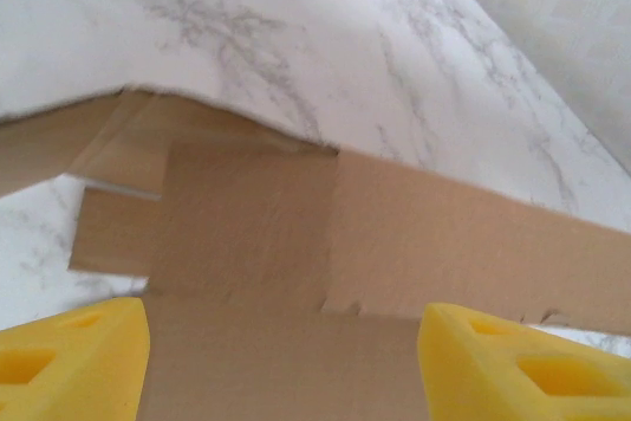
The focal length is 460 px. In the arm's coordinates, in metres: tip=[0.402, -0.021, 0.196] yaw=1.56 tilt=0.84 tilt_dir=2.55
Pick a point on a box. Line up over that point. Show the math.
Box: at (257, 230)
Where the gripper would land: (203, 303)
Gap right in the image ≈ 0.012 m
Gap up in the image ≈ 0.021 m
Image right, in the arm's axes = (cos(yaw), sin(yaw)) = (cos(1.56), sin(1.56)) = (0.011, 1.000)
Image up, in the arm's axes = (-sin(yaw), cos(yaw)) = (-1.000, 0.011)
Move = gap right · image right + gap up · image up = 0.012 · (0.011, 1.000) + 0.021 · (-1.000, 0.011) = (-0.021, 0.012) m
New position = tip + move = (0.402, -0.021) + (-0.021, 0.012) = (0.381, -0.009) m
Distance to move = √((-0.021)² + 0.012²) = 0.024 m
Lined up already (within 0.02 m)? 0.024 ≥ 0.02, so no
